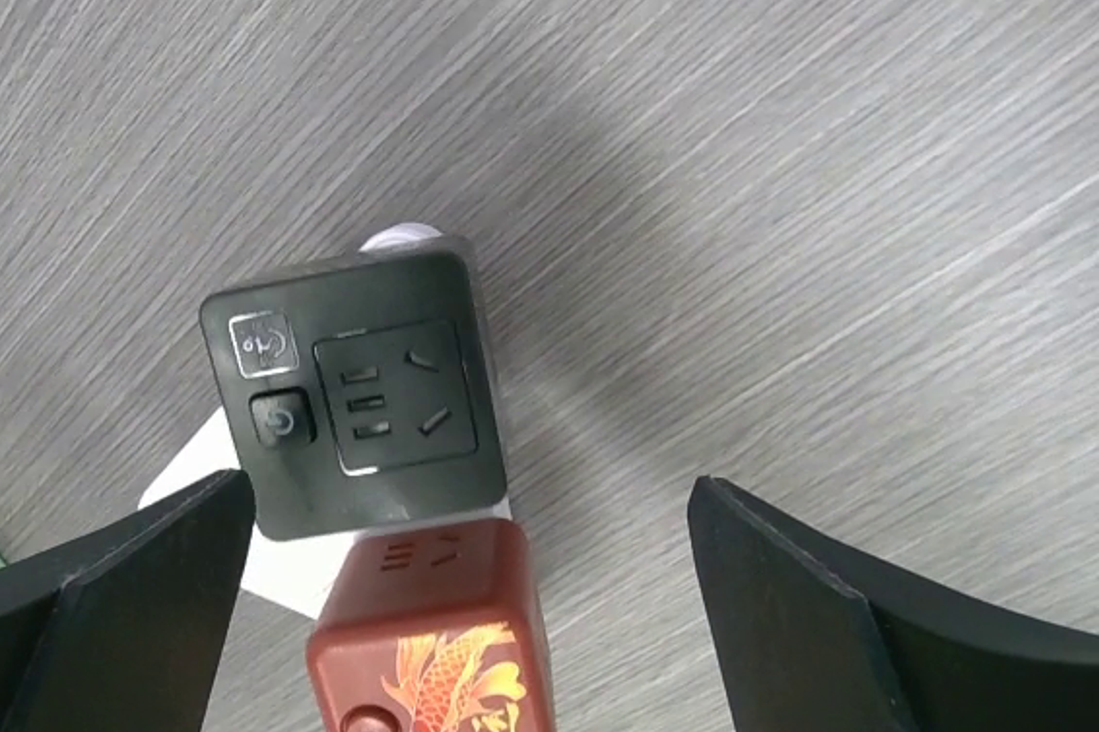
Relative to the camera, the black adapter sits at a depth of 163 millimeters.
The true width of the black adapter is 58 millimeters.
